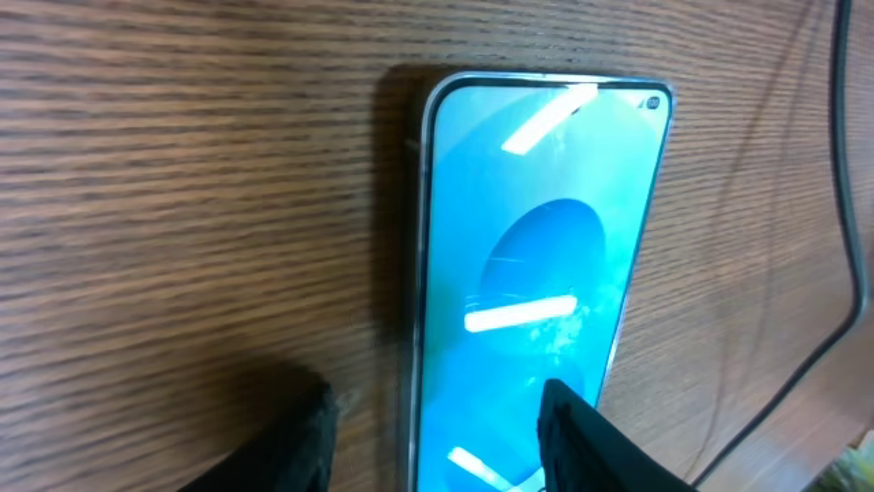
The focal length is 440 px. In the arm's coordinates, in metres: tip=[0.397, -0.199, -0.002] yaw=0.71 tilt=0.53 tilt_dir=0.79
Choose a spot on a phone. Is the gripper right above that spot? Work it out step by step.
Phone: pixel (536, 145)
Where the gripper would land: (419, 386)
Offset right in the image ≈ 0.027 m
Offset up in the image ≈ 0.052 m
Image right, in the arm's axes = (cos(yaw), sin(yaw)) = (cos(0.71), sin(0.71)) = (0.758, 0.652)
Image up, in the arm's axes = (-sin(yaw), cos(yaw)) = (-0.652, 0.758)
Move = offset right × image right + offset up × image up = 0.027 × (0.758, 0.652) + 0.052 × (-0.652, 0.758) = (-0.013, 0.057) m
New position = tip + move = (0.397, -0.199) + (-0.013, 0.057) = (0.384, -0.142) m
Length of the move = √((-0.013)² + 0.057²) = 0.058 m
Lined up (within 0.02 m)? 0.058 ≥ 0.02, so no
